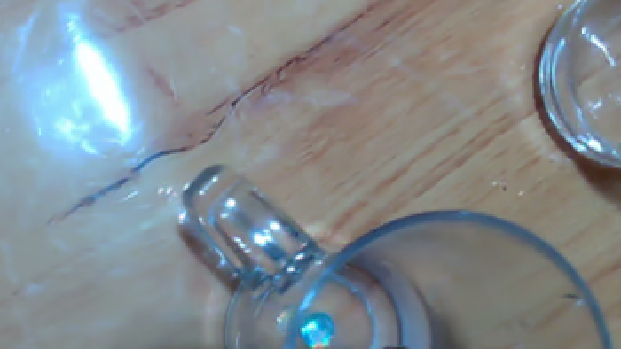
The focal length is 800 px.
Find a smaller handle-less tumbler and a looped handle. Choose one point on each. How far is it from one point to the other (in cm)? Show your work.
Smaller handle-less tumbler: at (451, 287), depth ~ 32.2 cm
Looped handle: at (258, 247), depth ~ 33.3 cm
Gap in the image plane ~ 7.8 cm
Depth gap = 33.3 - 32.2 = 1.1 cm
Straight-line distance = sqrt(gap in the image plane**2 + depth gap**2) = sqrt(7.8**2 + 1.1**2) = 7.9 cm
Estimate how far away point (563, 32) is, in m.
0.350
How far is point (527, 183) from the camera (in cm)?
34.7
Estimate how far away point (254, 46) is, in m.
0.338
